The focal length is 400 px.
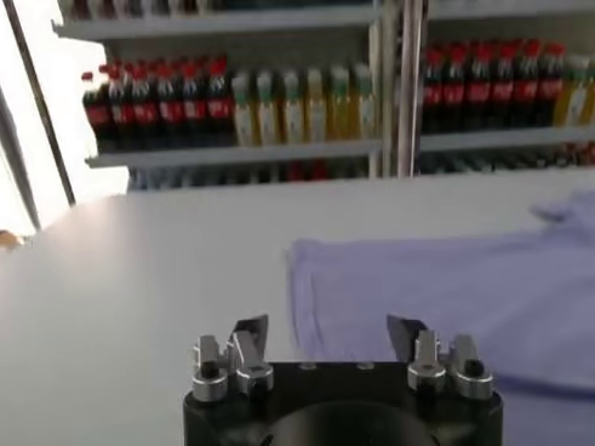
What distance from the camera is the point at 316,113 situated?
3.859 ft

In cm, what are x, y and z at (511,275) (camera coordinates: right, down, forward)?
(23.0, 5.6, 42.2)

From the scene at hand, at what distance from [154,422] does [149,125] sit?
3.457 ft

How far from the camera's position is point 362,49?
4.747ft

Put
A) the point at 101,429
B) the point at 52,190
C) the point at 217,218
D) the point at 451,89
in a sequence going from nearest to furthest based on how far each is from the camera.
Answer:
1. the point at 101,429
2. the point at 217,218
3. the point at 451,89
4. the point at 52,190

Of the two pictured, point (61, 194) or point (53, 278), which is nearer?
point (53, 278)

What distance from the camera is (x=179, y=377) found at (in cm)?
32.6

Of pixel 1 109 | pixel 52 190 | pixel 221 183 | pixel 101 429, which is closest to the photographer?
pixel 101 429

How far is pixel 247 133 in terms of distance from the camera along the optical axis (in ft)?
3.940

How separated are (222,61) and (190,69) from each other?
0.113m

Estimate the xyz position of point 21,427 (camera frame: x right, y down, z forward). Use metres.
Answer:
(-0.203, 0.150, 0.293)

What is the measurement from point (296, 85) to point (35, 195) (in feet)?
5.230

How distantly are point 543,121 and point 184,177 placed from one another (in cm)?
117.2

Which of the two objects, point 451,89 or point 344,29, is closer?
point 451,89

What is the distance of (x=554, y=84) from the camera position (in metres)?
1.145

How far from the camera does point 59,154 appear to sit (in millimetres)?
1126

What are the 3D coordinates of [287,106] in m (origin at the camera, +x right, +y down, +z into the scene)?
(-0.027, -0.340, 1.172)

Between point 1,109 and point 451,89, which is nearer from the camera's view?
point 451,89

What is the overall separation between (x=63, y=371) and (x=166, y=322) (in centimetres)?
9.2

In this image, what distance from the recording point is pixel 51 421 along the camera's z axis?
29.6cm

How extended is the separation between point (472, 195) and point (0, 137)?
2.097m

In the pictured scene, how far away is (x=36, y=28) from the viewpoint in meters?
1.589

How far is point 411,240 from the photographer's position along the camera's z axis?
50.3 centimetres
